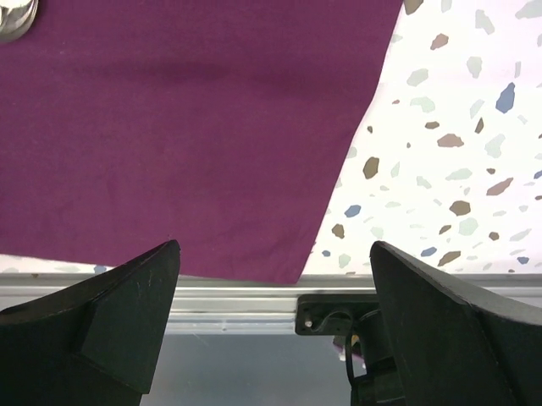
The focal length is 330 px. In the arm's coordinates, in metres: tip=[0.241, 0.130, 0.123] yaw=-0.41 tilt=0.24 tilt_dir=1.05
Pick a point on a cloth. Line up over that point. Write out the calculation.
Cloth: pixel (195, 123)
Where the gripper would land: (271, 136)
Gap right in the picture ≈ -0.054 m
Gap up in the picture ≈ 0.011 m
Picture right, in the arm's axes = (cos(yaw), sin(yaw)) = (cos(-0.41), sin(-0.41)) = (0.917, -0.399)
Picture up, in the arm's axes = (-sin(yaw), cos(yaw)) = (0.399, 0.917)
Move = gap right × picture right + gap up × picture up = -0.054 × (0.917, -0.399) + 0.011 × (0.399, 0.917) = (-0.045, 0.032) m
New position = tip + move = (0.241, 0.130) + (-0.045, 0.032) = (0.196, 0.162) m
Distance to move = √((-0.045)² + 0.032²) = 0.055 m
Lined up to begin with (within 0.02 m)? 0.055 ≥ 0.02, so no
